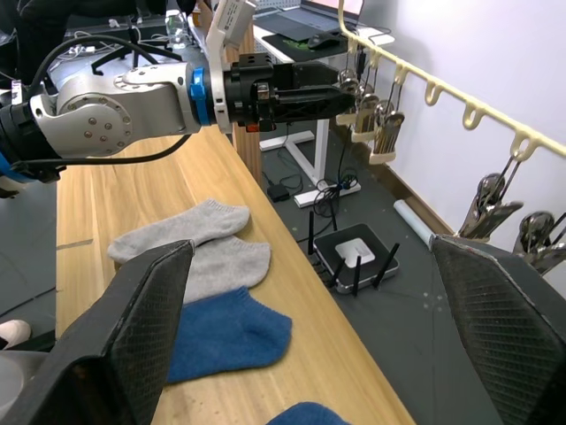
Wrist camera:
Which lies at the greater depth: the spot at pixel <366, 356> or the spot at pixel <487, 306>? the spot at pixel <366, 356>
Distance between the spot at pixel <386, 37> and the spot at pixel <399, 181> please 539mm
Quick check: how far is the spot at pixel <6, 175> from the spot at pixel <487, 306>? 334mm
Does the spot at pixel <6, 175> appear deeper in the image than the spot at pixel <424, 228>? Yes or no? no
From this vantage point, how far off is the spot at pixel <363, 387>? 322mm
Estimate depth: the spot at pixel <386, 37>. 1148mm
How much distance separates the camera from the spot at pixel <399, 181>? 1399mm
Find the distance between the spot at pixel <366, 356> and the spot at pixel <424, 228>. 1040mm
